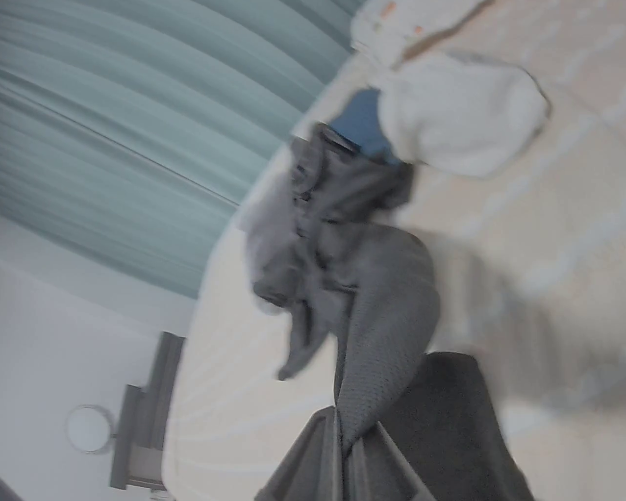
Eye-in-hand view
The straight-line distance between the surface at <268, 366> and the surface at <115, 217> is 224 cm.
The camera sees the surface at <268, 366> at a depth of 39 cm.
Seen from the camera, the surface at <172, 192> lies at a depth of 171 cm.
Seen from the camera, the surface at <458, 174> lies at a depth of 23 cm.
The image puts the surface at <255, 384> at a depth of 41 cm.
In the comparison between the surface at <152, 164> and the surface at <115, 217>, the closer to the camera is the surface at <152, 164>.
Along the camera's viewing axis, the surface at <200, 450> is 53 cm out.
